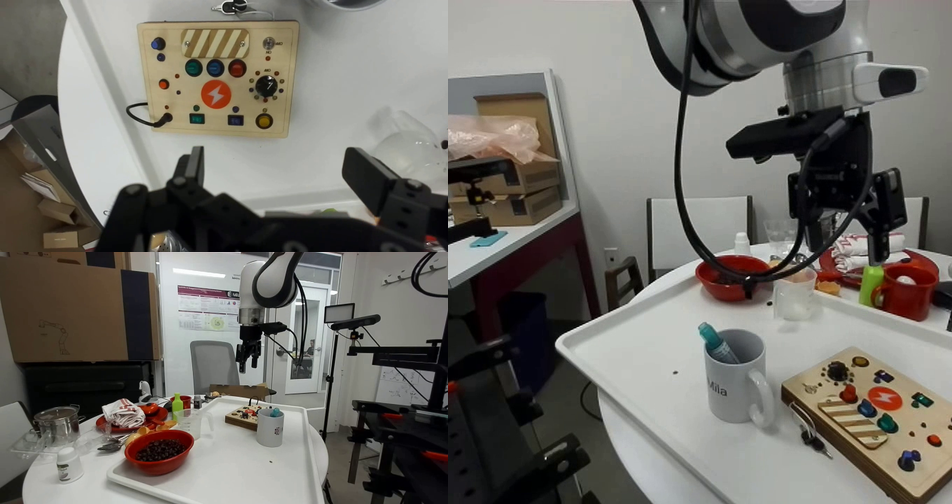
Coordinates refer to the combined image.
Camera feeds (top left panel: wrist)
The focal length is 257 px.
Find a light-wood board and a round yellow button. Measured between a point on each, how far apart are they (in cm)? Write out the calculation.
Light-wood board: pixel (217, 130), depth ≈ 35.9 cm
Round yellow button: pixel (264, 121), depth ≈ 34.0 cm
Gap in the image plane ≈ 6.4 cm
Depth gap = 35.9 - 34.0 = 1.9 cm
Total distance = sqrt(gap in the image plane^2 + depth gap^2) = sqrt(6.4^2 + 1.9^2) = 6.7 cm
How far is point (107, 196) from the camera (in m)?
0.49
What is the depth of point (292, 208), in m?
0.40
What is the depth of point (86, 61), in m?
0.35
